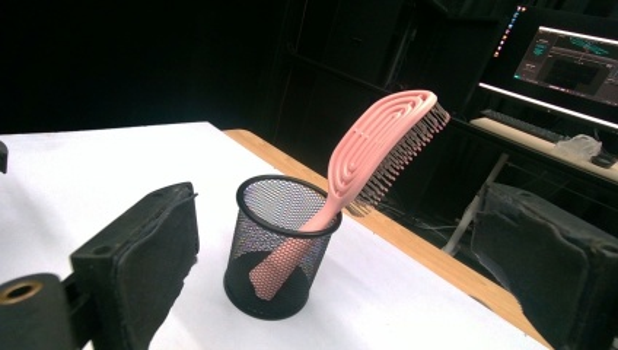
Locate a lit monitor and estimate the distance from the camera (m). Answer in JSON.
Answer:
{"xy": [569, 59], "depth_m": 1.226}

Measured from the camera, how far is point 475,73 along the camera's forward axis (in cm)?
139.8

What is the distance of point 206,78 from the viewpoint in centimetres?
131.7

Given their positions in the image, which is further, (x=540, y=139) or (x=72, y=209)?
(x=540, y=139)

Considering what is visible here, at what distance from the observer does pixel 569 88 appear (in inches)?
48.94

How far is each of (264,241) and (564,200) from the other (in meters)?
1.638

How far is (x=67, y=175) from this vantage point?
36.7 cm

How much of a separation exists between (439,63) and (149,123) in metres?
1.423

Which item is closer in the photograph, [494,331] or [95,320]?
[95,320]

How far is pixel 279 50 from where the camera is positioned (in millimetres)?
1372

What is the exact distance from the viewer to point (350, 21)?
155.6 centimetres

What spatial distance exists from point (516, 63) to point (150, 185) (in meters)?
1.498

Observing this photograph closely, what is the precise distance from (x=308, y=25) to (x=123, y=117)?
0.879 metres

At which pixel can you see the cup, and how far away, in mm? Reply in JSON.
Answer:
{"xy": [282, 245], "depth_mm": 240}

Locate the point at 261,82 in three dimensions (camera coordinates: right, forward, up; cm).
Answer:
(-21.7, 147.5, 43.1)

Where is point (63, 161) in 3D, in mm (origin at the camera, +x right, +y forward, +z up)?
(-302, 388, 17)

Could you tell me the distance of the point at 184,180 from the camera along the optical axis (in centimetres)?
42.9

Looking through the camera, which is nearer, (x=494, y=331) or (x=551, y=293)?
(x=551, y=293)

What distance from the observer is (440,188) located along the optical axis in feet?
5.883
